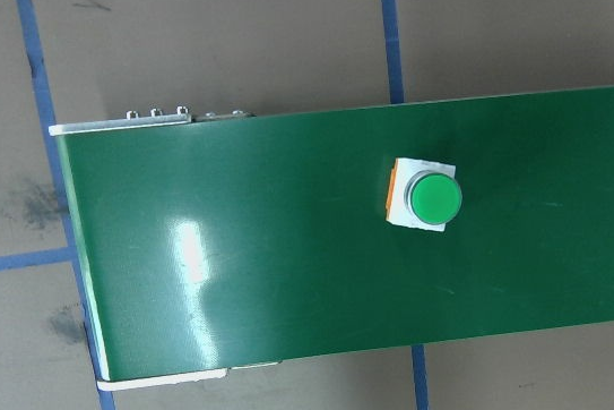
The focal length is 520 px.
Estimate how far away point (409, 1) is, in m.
0.366
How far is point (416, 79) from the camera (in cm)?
37.6
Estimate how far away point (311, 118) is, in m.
0.309
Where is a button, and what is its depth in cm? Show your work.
Location: (423, 196)
Edges: (409, 199), (460, 199)
Span in pixels = 460 − 409 = 51 px
Physical span ≈ 2.7 cm
Depth = focal length × physical span ÷ span in pixels = 520 × 2.7 ÷ 51 = 27.5 cm
